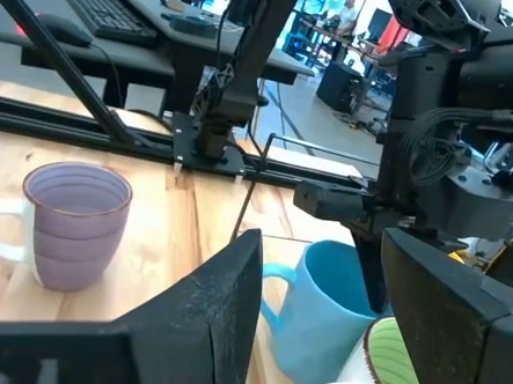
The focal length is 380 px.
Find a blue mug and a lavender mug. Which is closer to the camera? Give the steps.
Blue mug: pixel (323, 319), depth ≈ 27.6 cm
Lavender mug: pixel (60, 191), depth ≈ 34.3 cm
Comparison: 27.6 < 34.3
Closer: blue mug
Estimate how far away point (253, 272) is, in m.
0.089
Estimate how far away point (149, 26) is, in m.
0.940
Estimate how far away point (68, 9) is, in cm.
90.1
